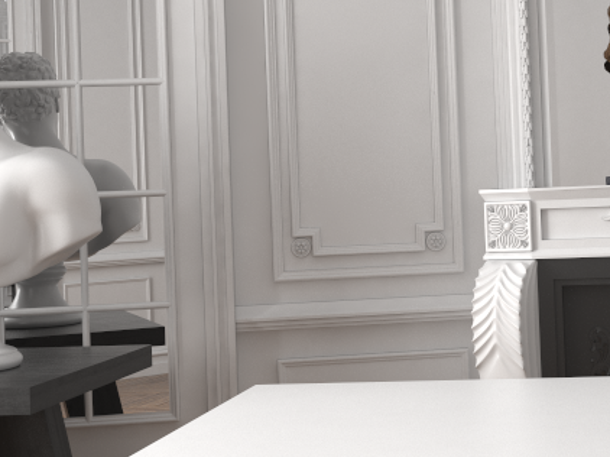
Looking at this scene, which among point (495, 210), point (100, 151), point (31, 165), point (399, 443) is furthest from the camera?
point (100, 151)

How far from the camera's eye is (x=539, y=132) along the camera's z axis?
390 centimetres

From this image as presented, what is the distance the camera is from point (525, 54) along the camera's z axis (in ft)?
12.7

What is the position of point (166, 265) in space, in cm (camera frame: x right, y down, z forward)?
(-40, 11, 390)

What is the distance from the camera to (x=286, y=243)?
3976 mm

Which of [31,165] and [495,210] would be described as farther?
[495,210]

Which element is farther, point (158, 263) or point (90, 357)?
point (158, 263)

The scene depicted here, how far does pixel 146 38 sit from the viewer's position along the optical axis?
3892 mm

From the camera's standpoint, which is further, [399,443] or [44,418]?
[44,418]

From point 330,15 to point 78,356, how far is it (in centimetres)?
129

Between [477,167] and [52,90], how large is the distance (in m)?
1.30

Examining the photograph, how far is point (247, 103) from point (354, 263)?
1.95 ft

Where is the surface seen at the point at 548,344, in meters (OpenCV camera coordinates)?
(0.68, 0.33, 3.55)

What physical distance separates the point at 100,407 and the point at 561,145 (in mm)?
1591

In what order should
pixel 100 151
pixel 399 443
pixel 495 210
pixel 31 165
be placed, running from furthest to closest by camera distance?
1. pixel 100 151
2. pixel 495 210
3. pixel 31 165
4. pixel 399 443

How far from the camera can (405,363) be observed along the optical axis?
399 cm

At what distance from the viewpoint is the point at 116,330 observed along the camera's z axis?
3.91m

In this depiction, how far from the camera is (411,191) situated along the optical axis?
13.1 feet

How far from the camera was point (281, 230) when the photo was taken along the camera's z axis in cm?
397

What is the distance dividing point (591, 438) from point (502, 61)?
7.10 ft

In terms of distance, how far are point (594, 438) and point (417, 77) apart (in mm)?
2162

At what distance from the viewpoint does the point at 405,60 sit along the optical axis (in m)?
3.97

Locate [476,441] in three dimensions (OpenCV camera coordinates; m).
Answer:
(0.27, 0.34, 2.01)
